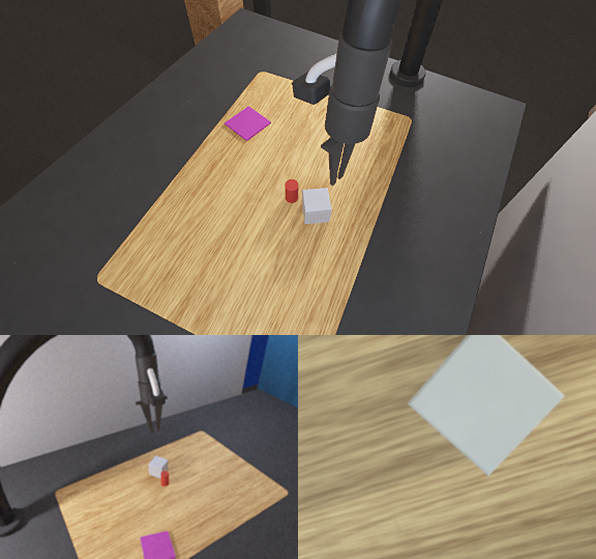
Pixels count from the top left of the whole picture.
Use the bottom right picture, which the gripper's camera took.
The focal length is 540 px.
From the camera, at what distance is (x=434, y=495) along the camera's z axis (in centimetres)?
29.7

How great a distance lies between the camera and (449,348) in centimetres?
28.1

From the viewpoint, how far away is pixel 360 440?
294mm

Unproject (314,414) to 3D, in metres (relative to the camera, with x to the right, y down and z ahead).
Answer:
(-0.071, -0.017, 0.293)

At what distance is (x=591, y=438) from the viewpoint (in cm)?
28.5

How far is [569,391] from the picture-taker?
0.281 metres

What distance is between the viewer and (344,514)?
0.995 feet

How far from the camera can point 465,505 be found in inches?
11.70

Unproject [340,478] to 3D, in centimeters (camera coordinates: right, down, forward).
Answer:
(-5.9, 1.7, 29.9)

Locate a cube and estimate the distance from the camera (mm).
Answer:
[485, 398], 236 mm

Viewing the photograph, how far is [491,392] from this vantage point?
236 millimetres
